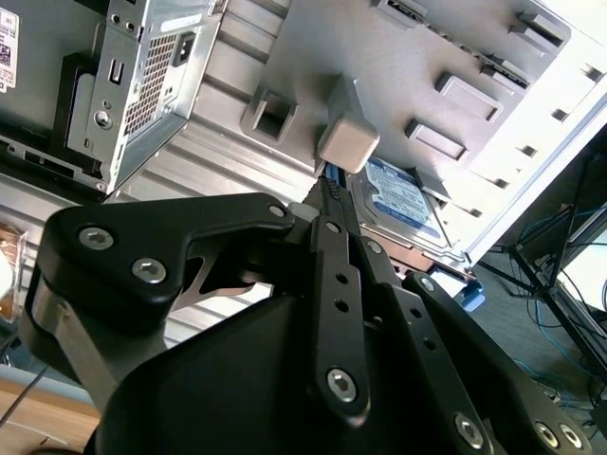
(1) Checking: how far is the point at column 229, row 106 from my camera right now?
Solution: 35.1 cm
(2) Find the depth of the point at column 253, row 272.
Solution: 10.9 cm
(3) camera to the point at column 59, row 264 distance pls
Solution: 7.0 cm
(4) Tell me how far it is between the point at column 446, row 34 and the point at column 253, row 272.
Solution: 28.9 cm
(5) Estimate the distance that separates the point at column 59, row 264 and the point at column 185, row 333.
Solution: 47.9 cm
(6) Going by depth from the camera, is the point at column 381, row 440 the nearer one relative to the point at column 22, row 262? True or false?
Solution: true
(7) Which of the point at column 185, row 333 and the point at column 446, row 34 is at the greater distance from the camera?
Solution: the point at column 185, row 333
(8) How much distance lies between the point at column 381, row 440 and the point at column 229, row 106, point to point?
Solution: 33.3 cm
